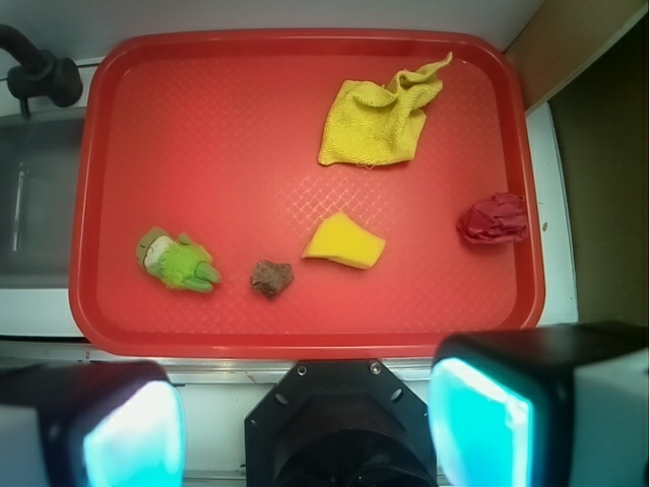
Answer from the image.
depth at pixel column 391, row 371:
26.4 cm
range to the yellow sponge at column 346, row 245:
26.6 cm
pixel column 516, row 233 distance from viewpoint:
27.2 cm
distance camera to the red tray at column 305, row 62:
31.4 cm
